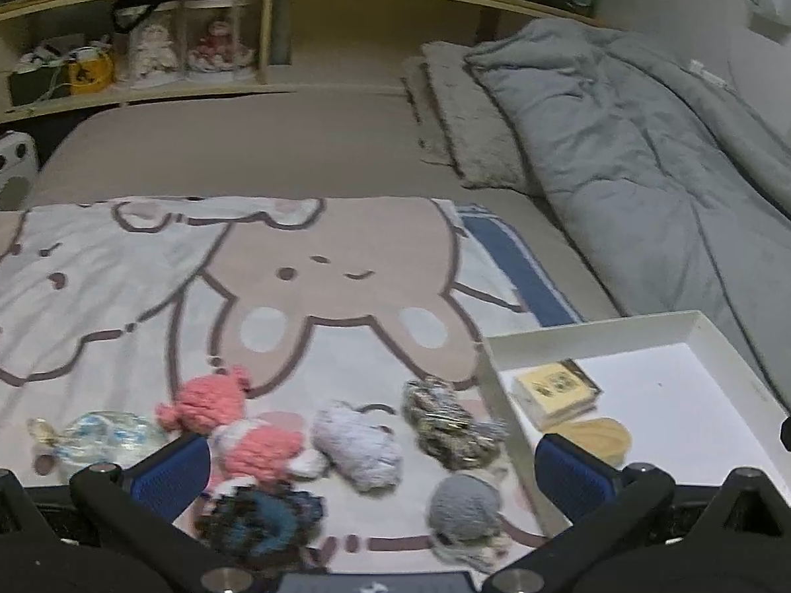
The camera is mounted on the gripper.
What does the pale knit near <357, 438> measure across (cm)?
approx. 5.1 cm
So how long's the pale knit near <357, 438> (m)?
approx. 0.085 m
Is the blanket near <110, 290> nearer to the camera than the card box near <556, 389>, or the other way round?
the card box
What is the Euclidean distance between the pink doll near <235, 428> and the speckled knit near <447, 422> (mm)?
approx. 170 mm
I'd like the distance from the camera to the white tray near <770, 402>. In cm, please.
approx. 40.9 cm
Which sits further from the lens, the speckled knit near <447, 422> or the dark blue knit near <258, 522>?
the speckled knit
